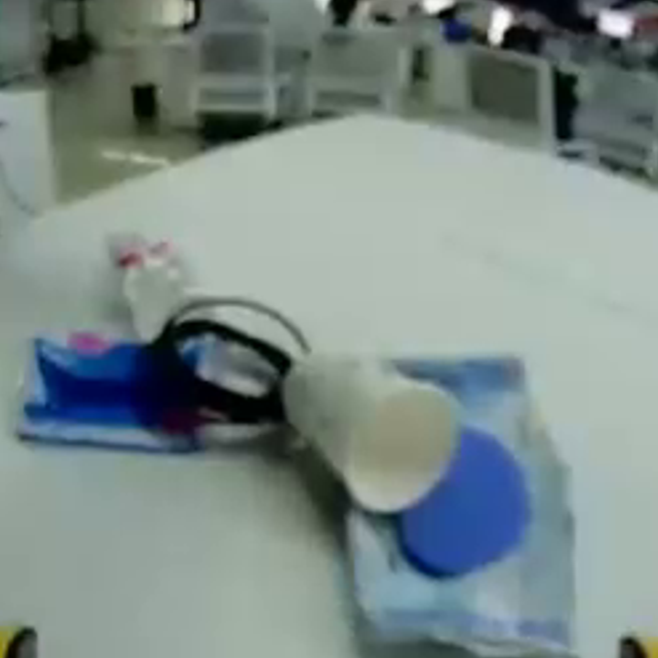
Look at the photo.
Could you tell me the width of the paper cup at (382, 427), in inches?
2.2 in.
